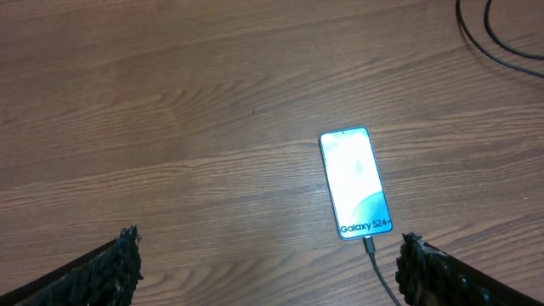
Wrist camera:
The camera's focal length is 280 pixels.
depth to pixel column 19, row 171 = 441 mm.
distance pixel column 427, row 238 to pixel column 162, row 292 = 380 mm.
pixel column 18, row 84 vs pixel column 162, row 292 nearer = Pixel column 162, row 292.
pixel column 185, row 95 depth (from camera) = 463 mm.
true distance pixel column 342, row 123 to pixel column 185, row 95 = 262 mm.
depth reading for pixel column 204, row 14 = 507 mm.
